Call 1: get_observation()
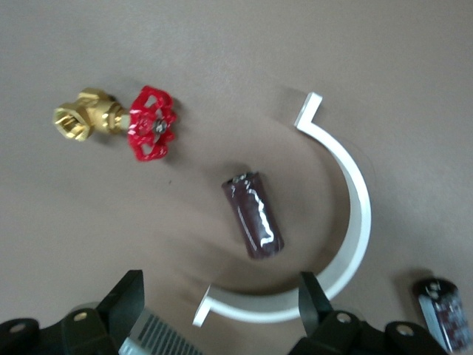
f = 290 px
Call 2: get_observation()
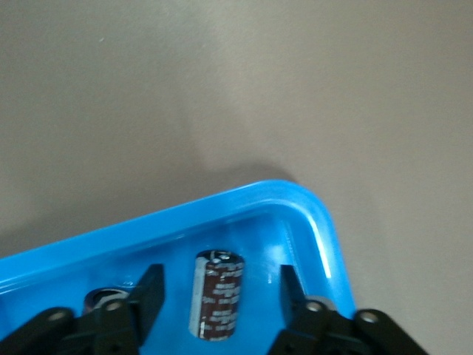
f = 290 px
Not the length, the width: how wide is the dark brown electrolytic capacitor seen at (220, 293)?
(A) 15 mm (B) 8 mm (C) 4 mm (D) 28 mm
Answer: D
